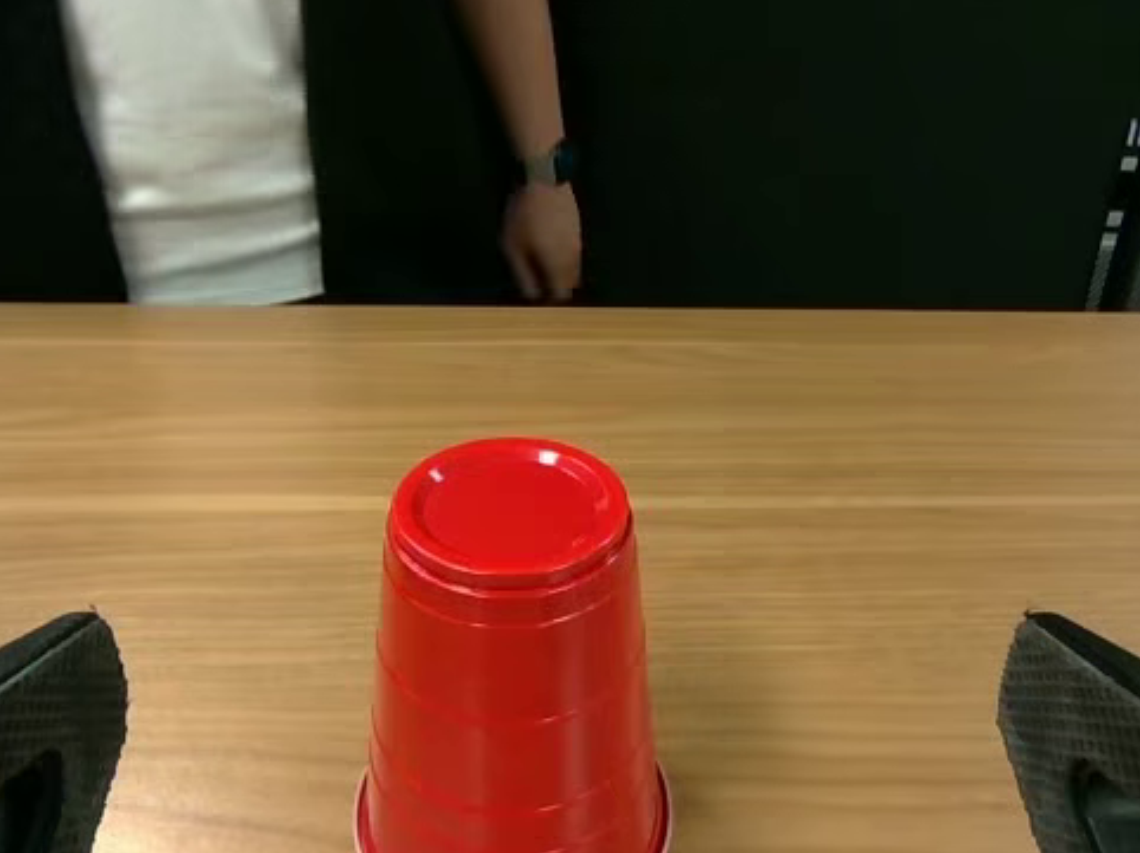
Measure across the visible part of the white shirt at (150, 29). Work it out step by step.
Physical size: about 15.4 cm
Edges: (70, 46), (300, 0)
Apparent size = sqrt((300 - 70)^2 + (46 - 0)^2) = 235 px
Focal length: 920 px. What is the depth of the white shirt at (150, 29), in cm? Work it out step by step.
Distance = focal length * physical size / apparent size = 920 * 15.4 / 235 = 60.3 cm
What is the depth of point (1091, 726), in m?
0.078
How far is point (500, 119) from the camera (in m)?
0.713
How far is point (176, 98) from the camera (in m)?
0.627
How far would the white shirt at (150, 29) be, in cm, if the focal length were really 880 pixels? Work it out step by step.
Distance = focal length * physical size / apparent size = 880 * 15.4 / 235 = 57.7 cm
